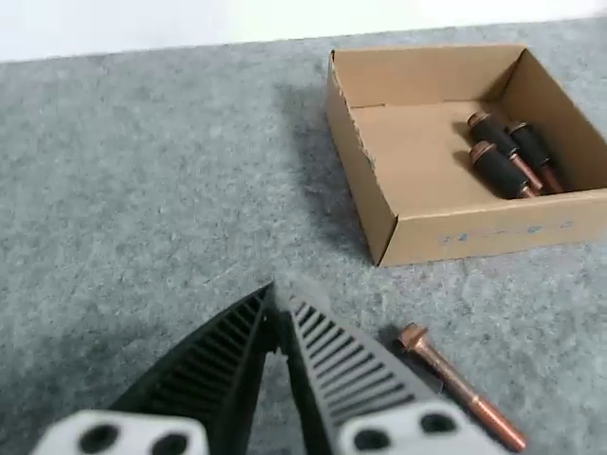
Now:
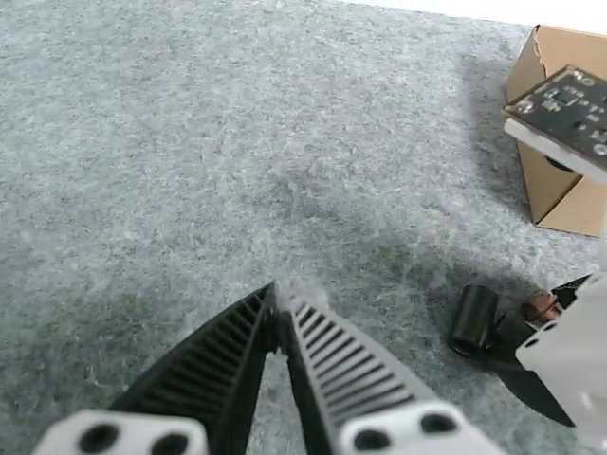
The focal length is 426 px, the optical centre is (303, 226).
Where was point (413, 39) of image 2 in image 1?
[223, 79]
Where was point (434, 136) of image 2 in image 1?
[261, 191]
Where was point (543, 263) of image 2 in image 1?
[392, 308]
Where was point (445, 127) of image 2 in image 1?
[270, 177]
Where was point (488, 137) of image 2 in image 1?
[317, 177]
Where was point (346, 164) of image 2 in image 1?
[167, 256]
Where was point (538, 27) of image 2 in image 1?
[333, 52]
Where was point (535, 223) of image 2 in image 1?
[376, 264]
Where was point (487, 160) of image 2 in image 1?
[319, 204]
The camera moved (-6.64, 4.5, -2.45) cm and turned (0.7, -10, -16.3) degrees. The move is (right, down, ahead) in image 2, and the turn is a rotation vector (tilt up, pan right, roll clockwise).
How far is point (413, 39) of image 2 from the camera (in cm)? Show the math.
Match in image 1: (223, 79)
Lens distortion: small
Without the rotation = (223, 79) rotated by (-0.7, 10, 16.3) degrees = (340, 80)
Disparity in x = 340 - 413 = -73 px
Pixels from centre = 340 - 303 = 37 px
Depth = (focal length * move right - pixels from centre * move ahead) / disparity = (426 * (-6.64) - 37 * (-2.45)) / (-73) = (-2828.64 - (-90.65)) / (-73) = -2737.99 / (-73) = 37.5 cm
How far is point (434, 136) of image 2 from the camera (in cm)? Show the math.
Match in image 1: (261, 191)
Lens distortion: small
Without the rotation = (261, 191) rotated by (-0.7, 10, 16.3) degrees = (345, 196)
Disparity in x = 345 - 434 = -89 px
Pixels from centre = 345 - 303 = 42 px
Depth = (focal length * move right - pixels from centre * move ahead) / disparity = (426 * (-6.64) - 42 * (-2.45)) / (-89) = (-2828.64 - (-102.9)) / (-89) = -2725.74 / (-89) = 30.6 cm
